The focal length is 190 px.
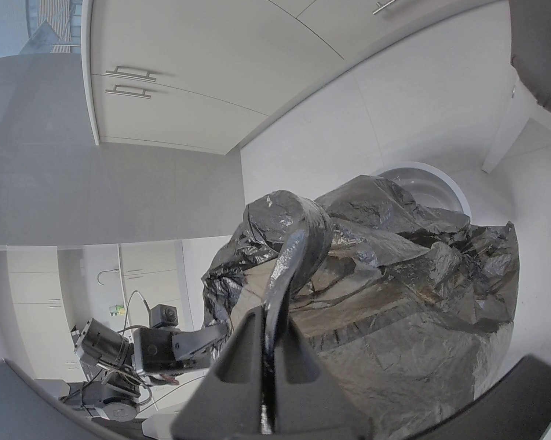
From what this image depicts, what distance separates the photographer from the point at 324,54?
41.8 cm

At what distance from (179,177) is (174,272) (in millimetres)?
1540

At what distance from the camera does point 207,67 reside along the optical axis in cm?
41.8

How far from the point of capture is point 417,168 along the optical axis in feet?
0.902

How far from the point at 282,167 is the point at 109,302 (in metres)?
2.364

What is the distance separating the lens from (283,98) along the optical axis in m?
0.607

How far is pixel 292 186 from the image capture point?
0.820m

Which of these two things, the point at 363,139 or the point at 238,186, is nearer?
the point at 363,139

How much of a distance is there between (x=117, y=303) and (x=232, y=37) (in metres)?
2.554

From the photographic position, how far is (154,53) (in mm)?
321

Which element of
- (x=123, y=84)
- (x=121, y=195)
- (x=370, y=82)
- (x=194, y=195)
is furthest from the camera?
(x=194, y=195)

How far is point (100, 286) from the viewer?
62.25 inches

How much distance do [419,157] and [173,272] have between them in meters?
2.291

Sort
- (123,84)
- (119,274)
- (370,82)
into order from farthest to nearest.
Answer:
(119,274) → (370,82) → (123,84)

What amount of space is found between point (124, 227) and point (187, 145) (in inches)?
18.55

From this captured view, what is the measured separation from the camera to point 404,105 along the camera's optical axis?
0.444m

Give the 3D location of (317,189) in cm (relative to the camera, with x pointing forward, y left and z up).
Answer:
(72.5, -16.2, 11.5)

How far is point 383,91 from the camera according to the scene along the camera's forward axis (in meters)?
0.482

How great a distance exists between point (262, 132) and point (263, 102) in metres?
0.341

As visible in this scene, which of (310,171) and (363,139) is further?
(310,171)

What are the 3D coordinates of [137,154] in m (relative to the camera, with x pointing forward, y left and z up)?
(0.702, 0.617, 0.291)

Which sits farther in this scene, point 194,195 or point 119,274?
point 119,274

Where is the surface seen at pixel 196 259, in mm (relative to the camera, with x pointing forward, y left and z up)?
(1700, 737, -378)
